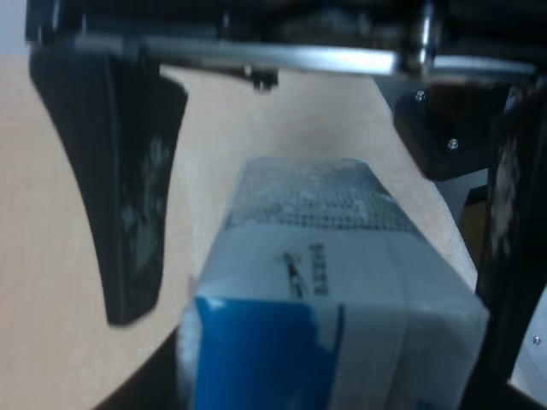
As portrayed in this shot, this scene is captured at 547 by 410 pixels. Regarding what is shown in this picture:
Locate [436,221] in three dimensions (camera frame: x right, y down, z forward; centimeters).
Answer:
(13.2, 1.6, 42.1)

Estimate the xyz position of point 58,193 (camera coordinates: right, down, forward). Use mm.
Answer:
(-196, -8, 481)

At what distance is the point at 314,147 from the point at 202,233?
132mm

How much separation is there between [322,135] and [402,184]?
0.092 meters

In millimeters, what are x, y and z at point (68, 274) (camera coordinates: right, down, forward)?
(-167, 59, 429)

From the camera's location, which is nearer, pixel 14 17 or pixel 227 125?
pixel 227 125

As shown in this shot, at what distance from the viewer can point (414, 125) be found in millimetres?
448

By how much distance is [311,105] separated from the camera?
1.699 feet

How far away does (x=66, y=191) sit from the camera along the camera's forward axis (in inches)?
18.94

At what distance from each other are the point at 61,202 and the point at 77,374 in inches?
6.46

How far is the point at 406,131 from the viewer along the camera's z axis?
0.454 m

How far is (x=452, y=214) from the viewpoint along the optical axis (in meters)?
0.432

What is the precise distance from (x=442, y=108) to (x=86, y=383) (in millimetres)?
345

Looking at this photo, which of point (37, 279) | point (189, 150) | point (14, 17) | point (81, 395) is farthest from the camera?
point (14, 17)

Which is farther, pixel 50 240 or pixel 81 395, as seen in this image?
pixel 50 240

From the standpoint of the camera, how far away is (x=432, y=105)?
0.441m

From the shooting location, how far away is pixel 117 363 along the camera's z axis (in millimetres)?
380

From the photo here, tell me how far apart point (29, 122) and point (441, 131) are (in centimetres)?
40.5

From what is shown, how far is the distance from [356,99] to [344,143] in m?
0.060

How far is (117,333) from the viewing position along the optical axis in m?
0.395

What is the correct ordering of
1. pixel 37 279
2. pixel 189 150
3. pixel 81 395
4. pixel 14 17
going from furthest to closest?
pixel 14 17 > pixel 189 150 > pixel 37 279 > pixel 81 395

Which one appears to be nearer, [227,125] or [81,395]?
[81,395]

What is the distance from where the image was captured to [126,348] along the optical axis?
38.6 centimetres
